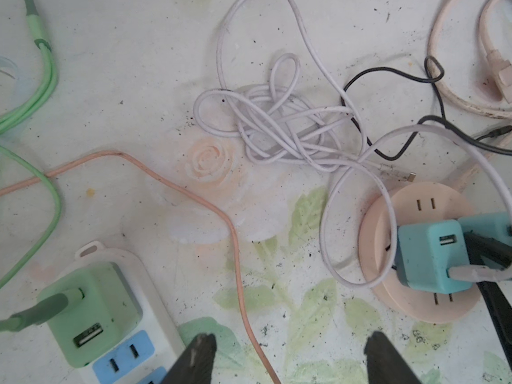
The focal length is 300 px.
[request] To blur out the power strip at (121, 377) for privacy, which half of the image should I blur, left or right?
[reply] left
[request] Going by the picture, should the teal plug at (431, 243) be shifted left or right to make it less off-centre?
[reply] left
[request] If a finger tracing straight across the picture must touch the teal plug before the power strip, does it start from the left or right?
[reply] right
